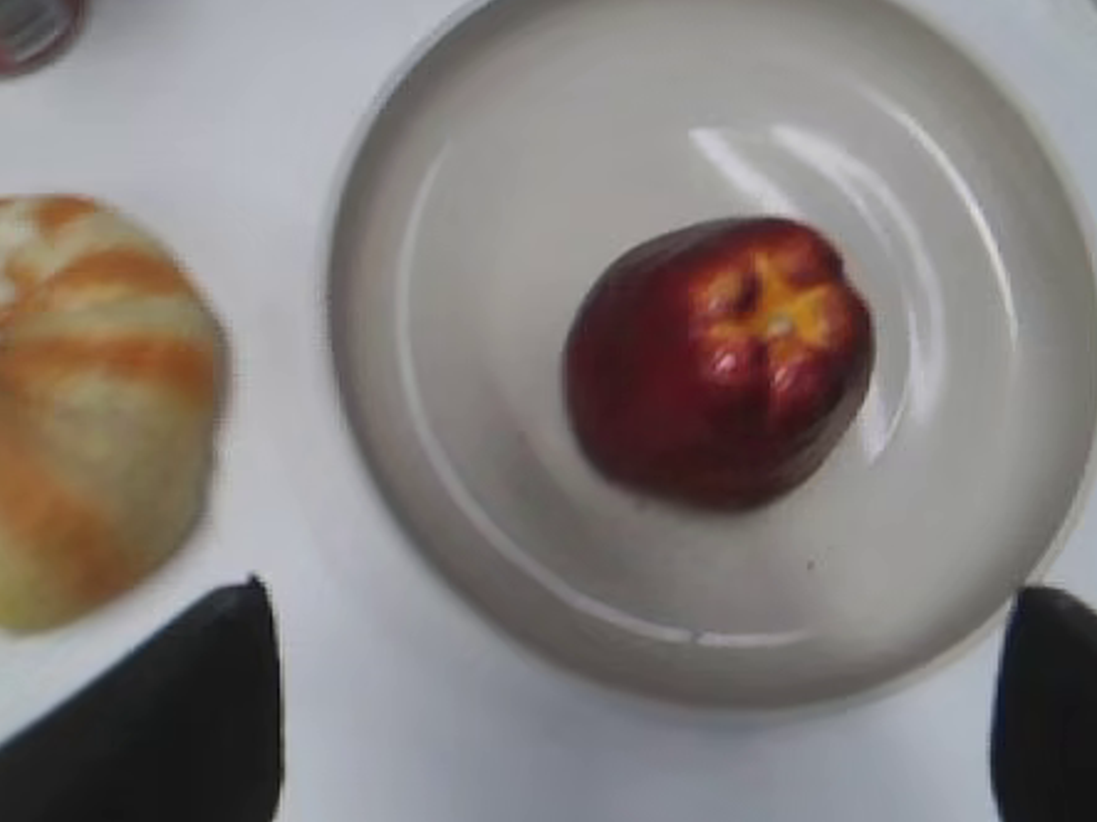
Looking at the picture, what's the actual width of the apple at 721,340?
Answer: Probably around 7.6 centimeters.
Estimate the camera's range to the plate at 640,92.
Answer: About 33.6 centimeters.
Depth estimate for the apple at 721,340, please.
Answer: Roughly 26.8 centimeters from the viewpoint.
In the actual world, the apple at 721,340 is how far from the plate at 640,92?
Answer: Just about 9.9 centimeters.
